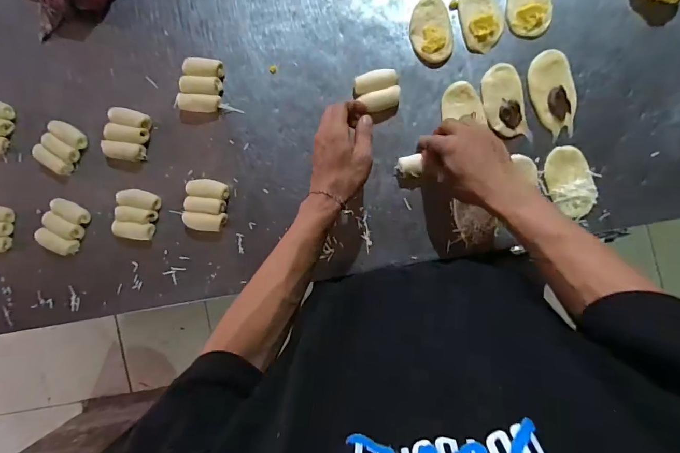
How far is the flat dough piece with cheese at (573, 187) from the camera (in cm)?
50.5
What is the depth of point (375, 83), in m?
0.523
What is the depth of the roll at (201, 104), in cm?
57.1
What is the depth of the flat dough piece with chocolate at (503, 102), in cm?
51.5
